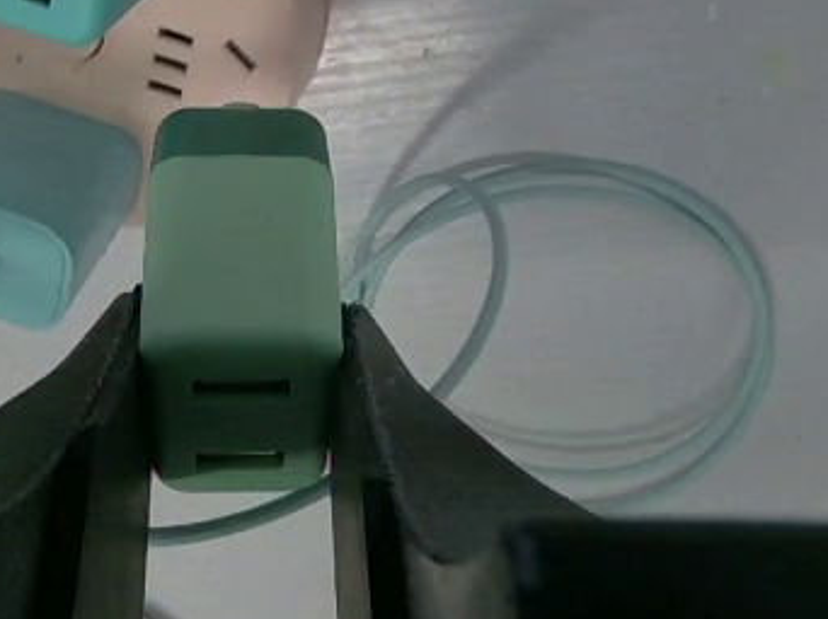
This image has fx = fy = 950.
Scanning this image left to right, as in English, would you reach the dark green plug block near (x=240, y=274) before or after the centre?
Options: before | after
before
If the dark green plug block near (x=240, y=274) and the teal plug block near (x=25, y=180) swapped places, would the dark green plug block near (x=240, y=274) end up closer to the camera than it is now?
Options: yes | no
no
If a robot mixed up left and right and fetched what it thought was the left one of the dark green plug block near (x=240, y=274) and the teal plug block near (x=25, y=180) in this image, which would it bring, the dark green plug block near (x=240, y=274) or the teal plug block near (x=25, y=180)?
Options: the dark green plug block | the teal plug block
the dark green plug block
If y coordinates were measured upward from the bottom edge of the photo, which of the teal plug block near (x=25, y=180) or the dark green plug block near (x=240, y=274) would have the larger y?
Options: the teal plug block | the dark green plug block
the teal plug block
